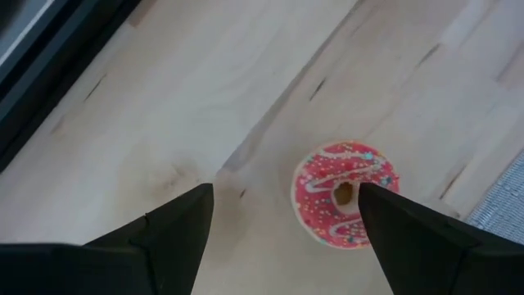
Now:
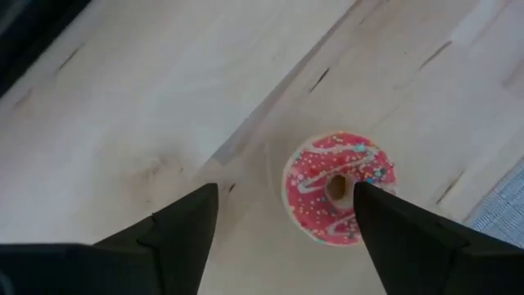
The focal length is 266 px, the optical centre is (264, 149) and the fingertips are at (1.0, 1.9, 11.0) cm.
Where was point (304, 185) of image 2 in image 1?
[311, 185]
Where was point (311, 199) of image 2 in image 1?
[317, 199]
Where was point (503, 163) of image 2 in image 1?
[503, 156]
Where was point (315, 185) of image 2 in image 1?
[322, 186]
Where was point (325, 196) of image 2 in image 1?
[330, 198]
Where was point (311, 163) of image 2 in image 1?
[321, 166]
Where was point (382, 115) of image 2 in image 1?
[380, 119]
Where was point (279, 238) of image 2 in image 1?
[288, 240]
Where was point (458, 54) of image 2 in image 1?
[449, 55]
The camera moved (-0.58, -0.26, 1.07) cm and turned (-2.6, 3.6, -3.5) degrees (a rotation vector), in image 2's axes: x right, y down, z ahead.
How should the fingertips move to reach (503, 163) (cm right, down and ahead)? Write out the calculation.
In image 1: (503, 156)
Lens distortion: small
With the camera's turn undone = (503, 156) rotated by (2.6, -3.6, 3.5) degrees = (474, 157)
Parallax in x = 474 - 503 = -29 px
Pixels from centre = 474 - 264 = 210 px
Depth = (focal length × move right - pixels from centre × move ahead) / parallax = (266 × (-0.58) - 210 × 1.07) / (-29) = (-154.28 - 224.7) / (-29) = -378.98 / (-29) = 13.1 cm
Right of the camera = (x - centre x) × depth / focal length = (503 - 264) × 13.1 / 266 = 11.8 cm
Down from the camera = (y - centre y) × depth / focal length = (163 - 149) × 13.1 / 266 = 0.7 cm
Offset = (right, down, depth) - fingertips = (11.8, 0.7, 13.1) - (1.0, 1.9, 11.0) = (10.8, -1.2, 2.1) cm
Would the fingertips close on that exact spot? no
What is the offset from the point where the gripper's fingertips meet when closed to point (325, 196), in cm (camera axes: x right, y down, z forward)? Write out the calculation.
In image 1: (330, 198)
Lens distortion: small
With the camera's turn undone = (330, 198) rotated by (2.6, -3.6, 3.5) degrees = (309, 188)
Parallax in x = 309 - 325 = -16 px
Pixels from centre = 309 - 264 = 45 px
Depth = (focal length × move right - pixels from centre × move ahead) / parallax = (266 × (-0.58) - 45 × 1.07) / (-16) = (-154.28 - 48.15) / (-16) = -202.43 / (-16) = 12.7 cm
Right of the camera = (x - centre x) × depth / focal length = (325 - 264) × 12.7 / 266 = 2.9 cm
Down from the camera = (y - centre y) × depth / focal length = (196 - 149) × 12.7 / 266 = 2.2 cm
Offset = (right, down, depth) - fingertips = (2.9, 2.2, 12.7) - (1.0, 1.9, 11.0) = (1.9, 0.3, 1.7) cm
Would the fingertips close on that exact spot? maybe
